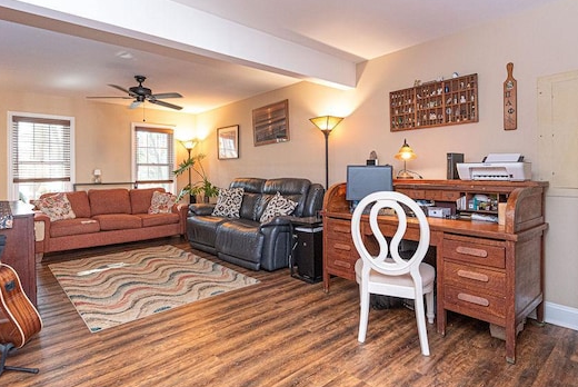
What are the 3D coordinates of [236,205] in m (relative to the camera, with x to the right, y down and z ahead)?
(-0.77, 0.16, 5.01)

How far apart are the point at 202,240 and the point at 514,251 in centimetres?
359

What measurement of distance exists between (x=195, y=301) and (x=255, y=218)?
5.90 ft

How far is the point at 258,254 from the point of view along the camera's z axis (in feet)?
12.9

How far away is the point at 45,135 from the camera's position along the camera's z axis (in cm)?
536

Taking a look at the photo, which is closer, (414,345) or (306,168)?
(414,345)

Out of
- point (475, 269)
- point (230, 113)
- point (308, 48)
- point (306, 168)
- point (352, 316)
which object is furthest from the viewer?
point (230, 113)

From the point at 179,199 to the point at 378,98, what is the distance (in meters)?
4.12

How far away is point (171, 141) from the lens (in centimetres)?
680

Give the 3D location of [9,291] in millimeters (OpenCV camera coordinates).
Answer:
(-1695, 595, 2029)

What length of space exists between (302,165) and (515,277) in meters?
2.98

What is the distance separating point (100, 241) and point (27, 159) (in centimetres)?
191

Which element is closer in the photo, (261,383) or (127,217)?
(261,383)

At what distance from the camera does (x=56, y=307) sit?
291 centimetres

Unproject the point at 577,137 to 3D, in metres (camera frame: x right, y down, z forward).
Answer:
(2.12, -0.42, 2.71)

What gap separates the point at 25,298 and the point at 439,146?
11.8 feet

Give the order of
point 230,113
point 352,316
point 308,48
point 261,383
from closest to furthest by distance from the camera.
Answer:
point 261,383
point 352,316
point 308,48
point 230,113

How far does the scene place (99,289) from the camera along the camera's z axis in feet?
10.9

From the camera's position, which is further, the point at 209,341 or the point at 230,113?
the point at 230,113

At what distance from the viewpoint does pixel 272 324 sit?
2.68 meters

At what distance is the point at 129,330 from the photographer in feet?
8.28

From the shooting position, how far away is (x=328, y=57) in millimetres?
3765

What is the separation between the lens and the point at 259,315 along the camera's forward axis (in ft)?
9.30
